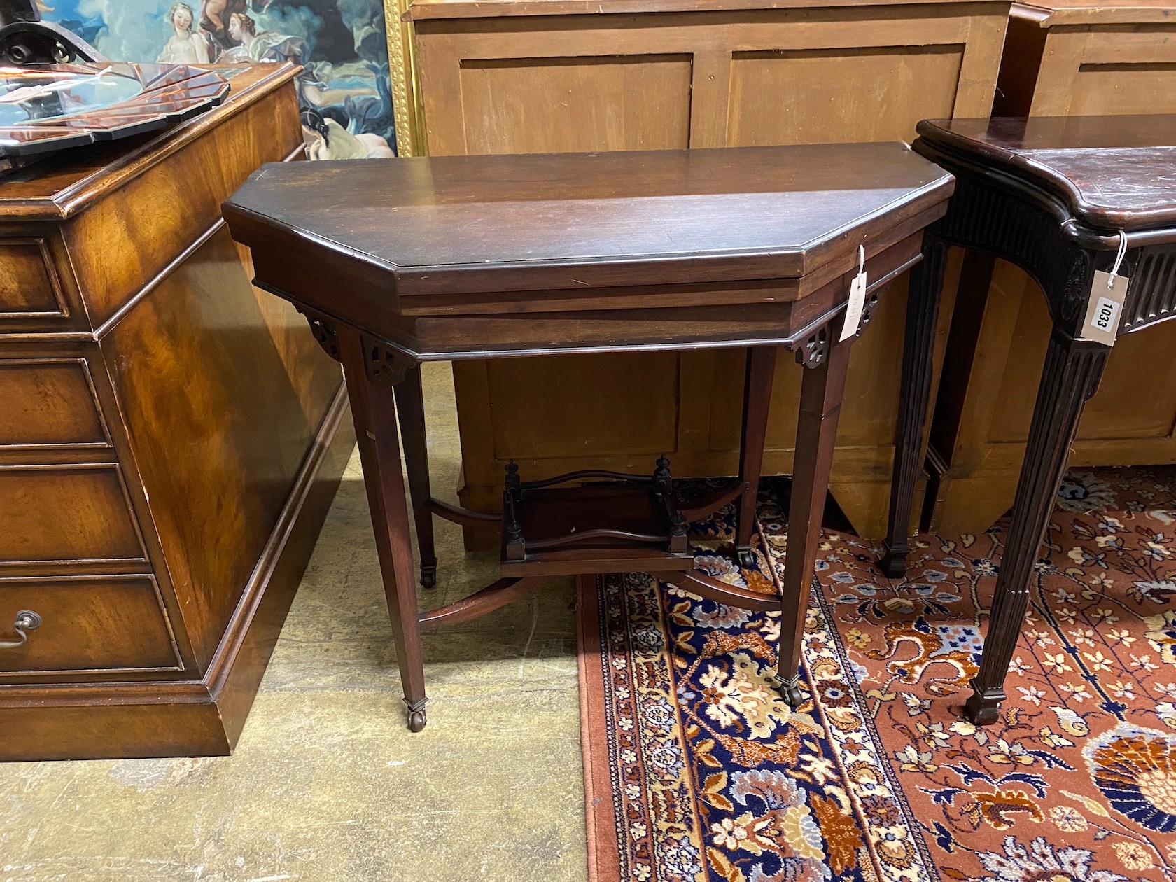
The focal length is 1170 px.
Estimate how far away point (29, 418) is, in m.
1.427
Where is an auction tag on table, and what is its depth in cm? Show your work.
Pixel: (1104, 307)
Opposite edges: (1097, 342), (1113, 274)
Size in pixels = sqrt((1113 - 1097)^2 + (342 - 274)^2) = 70 px
Real size: about 8.2 cm
Depth = focal length * real size / size in pixels = 1170 * 8.2 / 70 = 137.1 cm
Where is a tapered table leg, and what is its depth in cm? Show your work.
Pixel: (388, 514)
Opposite edges: (353, 330), (420, 729)
Size in pixels = sqrt((420 - 353)^2 + (729 - 330)^2) = 405 px
Real size: about 52.5 cm
Depth = focal length * real size / size in pixels = 1170 * 52.5 / 405 = 151.7 cm
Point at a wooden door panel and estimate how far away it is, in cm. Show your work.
Pixel: (840, 93)
Opposite edges: (729, 105), (957, 81)
Size in pixels = sqrt((957 - 729)^2 + (105 - 81)^2) = 229 px
Real size: about 34.3 cm
Depth = focal length * real size / size in pixels = 1170 * 34.3 / 229 = 175.2 cm
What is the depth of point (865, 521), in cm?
211.9
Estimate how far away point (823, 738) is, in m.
1.668
